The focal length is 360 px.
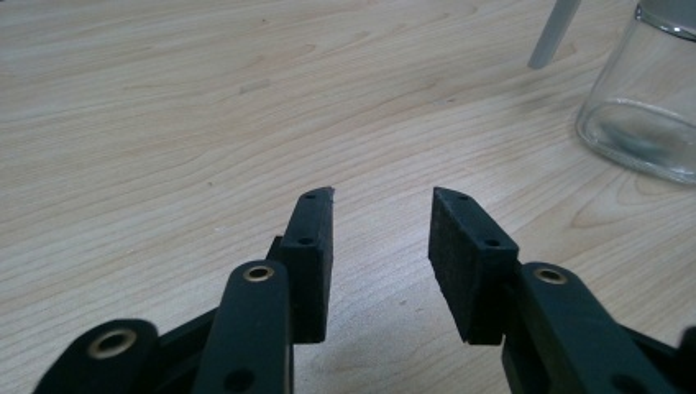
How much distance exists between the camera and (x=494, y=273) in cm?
7.7

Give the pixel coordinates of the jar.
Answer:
[649, 105]

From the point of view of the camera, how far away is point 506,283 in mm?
77
